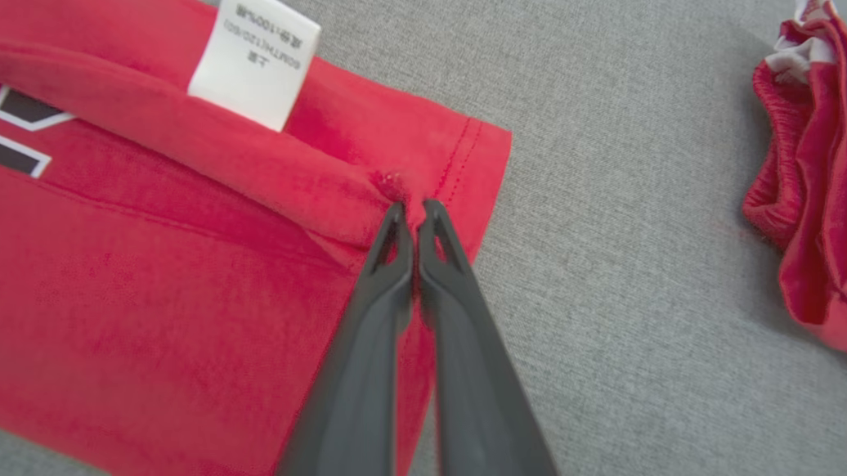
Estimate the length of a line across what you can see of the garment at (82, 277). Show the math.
Physical size ≈ 15.2 cm
Edge pixels: (12, 432), (207, 4)
Size in pixels = √((207 − 12)² + (432 − 4)²) = 470 px
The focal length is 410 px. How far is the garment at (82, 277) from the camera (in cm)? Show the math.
Distance = focal length × physical size ÷ size in pixels = 410 × 15.2 ÷ 470 = 13.3 cm
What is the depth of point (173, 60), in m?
0.133
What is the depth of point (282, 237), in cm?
13.6
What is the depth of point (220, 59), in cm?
10.8
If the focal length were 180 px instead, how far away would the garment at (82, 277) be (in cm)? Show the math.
Distance = focal length × physical size ÷ size in pixels = 180 × 15.2 ÷ 470 = 5.8 cm
